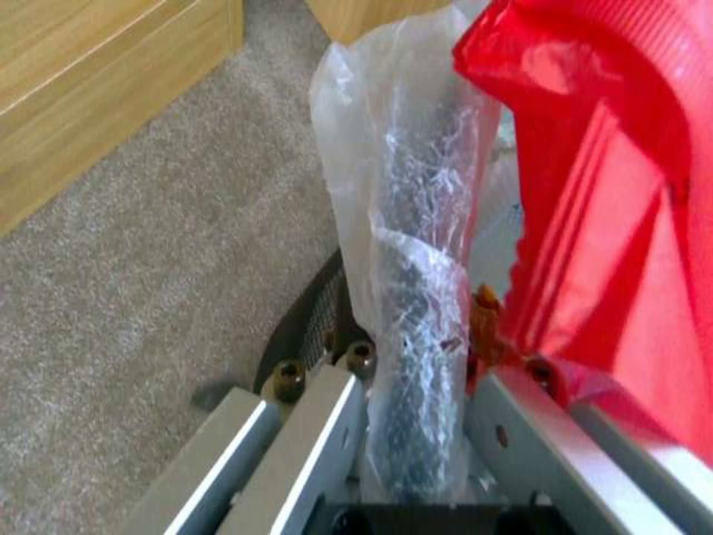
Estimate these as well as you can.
The distance from the camera to point (150,318) is 318 mm.
Seen from the camera, point (191,325) lies at a depth of 326 mm.
The estimated depth of point (202,200) from the camera is 348 mm.
Along the camera's viewing axis, point (199,289) is 333 mm out.
The distance between the camera and point (114,33) comes out to 260 mm.
From the lens, point (162,287) is about 325 mm away.
The camera is separated from point (102,358) by 302 mm.
